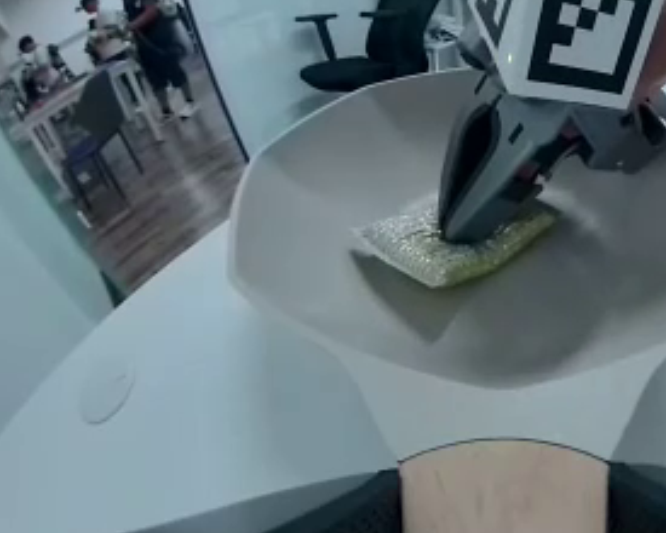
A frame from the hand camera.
**Can you tell if the spot at (487, 124) is more than 510 millimetres away from the camera?**
No.

**Next: the spot at (180, 451) or the spot at (541, 42), which is closer to the camera?**
The spot at (541, 42).

**Please compute the straight-line distance between the spot at (543, 245) and the spot at (187, 376).**
Around 280 millimetres.

